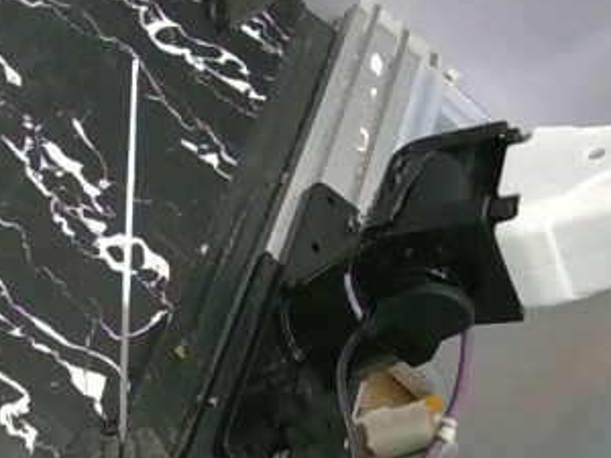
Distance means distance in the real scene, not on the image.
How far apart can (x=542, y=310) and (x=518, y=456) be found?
0.413 ft

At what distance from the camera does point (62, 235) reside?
1.394 ft

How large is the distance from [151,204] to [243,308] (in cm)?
7.5

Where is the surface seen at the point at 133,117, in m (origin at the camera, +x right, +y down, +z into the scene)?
(-0.095, -0.061, 0.484)

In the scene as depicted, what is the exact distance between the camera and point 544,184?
1.272 ft

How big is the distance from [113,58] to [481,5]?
0.292 meters

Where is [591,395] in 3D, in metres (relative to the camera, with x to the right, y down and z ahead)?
(0.198, 0.119, 0.658)

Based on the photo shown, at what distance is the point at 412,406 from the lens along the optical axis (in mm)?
528

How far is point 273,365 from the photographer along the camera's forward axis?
47.0 centimetres

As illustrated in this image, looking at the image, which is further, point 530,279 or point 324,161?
point 324,161

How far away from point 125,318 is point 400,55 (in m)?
0.354

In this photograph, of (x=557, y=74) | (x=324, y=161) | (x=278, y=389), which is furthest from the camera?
(x=557, y=74)

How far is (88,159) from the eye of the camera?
45.8cm

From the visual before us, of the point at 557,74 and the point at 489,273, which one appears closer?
the point at 489,273

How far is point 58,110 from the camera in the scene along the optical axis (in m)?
0.459

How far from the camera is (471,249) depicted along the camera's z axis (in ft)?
1.279

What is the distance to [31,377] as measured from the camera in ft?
1.246

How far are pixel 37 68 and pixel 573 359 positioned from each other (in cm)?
42.4

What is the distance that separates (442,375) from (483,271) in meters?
0.182

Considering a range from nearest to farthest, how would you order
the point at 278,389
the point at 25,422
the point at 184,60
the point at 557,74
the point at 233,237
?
1. the point at 25,422
2. the point at 278,389
3. the point at 233,237
4. the point at 184,60
5. the point at 557,74

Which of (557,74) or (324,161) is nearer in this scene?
(324,161)

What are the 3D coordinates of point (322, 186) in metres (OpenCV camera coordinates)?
(0.008, -0.025, 0.560)

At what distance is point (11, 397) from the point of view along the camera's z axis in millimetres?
368
